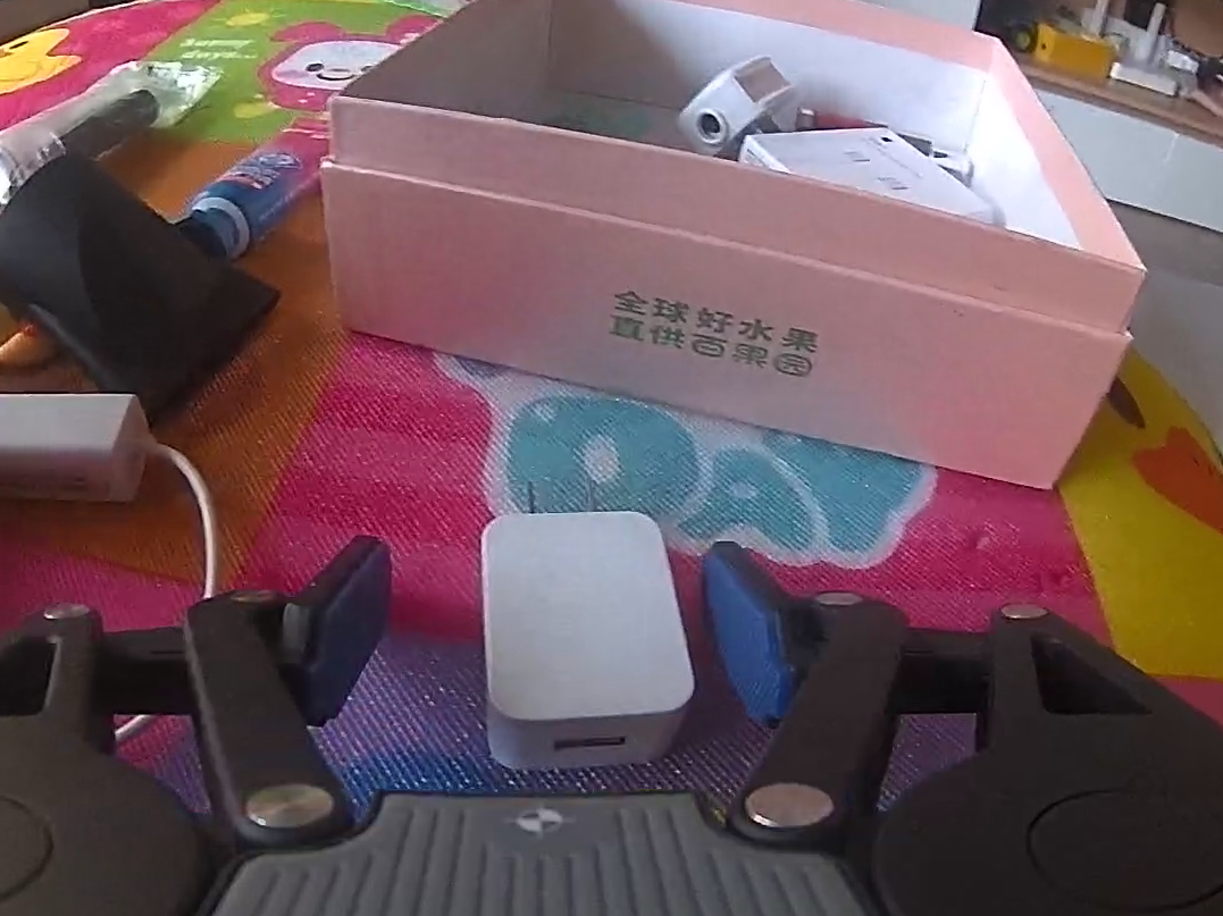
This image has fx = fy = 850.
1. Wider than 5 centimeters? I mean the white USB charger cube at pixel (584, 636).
no
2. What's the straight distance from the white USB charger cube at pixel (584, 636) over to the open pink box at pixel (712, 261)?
8.8 centimeters
